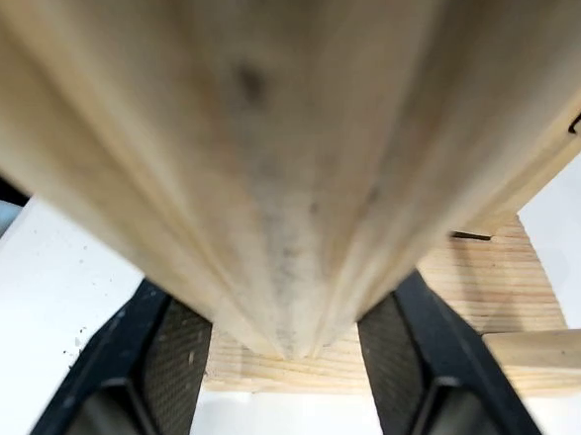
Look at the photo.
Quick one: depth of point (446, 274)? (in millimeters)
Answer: Around 175 mm.
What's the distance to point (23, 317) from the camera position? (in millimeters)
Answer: Close to 191 mm.
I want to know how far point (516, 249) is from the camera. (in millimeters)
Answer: The camera is 216 mm from point (516, 249).
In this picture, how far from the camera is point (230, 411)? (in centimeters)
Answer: Point (230, 411) sits about 16.2 cm away.
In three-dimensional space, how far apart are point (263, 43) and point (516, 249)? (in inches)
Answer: 9.9 in or so.
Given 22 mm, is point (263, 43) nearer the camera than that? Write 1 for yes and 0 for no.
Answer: 0
